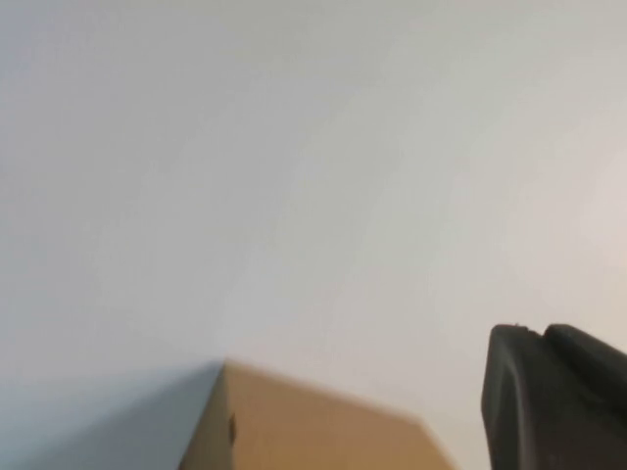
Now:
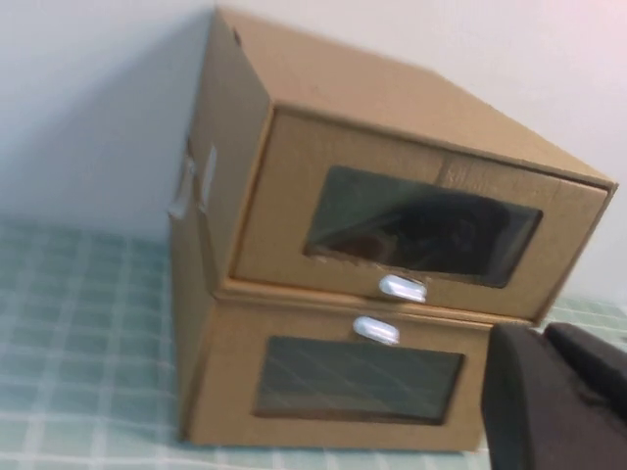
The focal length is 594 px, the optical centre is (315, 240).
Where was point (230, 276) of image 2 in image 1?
out of view
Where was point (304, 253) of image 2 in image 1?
out of view
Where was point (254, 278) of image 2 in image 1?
out of view
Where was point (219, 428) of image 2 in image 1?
out of view
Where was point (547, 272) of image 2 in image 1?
out of view
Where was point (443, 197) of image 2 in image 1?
out of view
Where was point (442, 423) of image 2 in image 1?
out of view
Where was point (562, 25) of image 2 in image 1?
hidden
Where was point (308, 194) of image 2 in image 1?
out of view
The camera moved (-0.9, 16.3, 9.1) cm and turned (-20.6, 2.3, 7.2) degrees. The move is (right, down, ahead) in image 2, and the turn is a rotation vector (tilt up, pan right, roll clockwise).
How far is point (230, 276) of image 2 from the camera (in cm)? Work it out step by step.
In image 1: out of view, so can't triangulate
Estimated depth ≈ 41.6 cm
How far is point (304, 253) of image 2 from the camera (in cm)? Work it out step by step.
In image 1: out of view, so can't triangulate
Estimated depth ≈ 42.3 cm
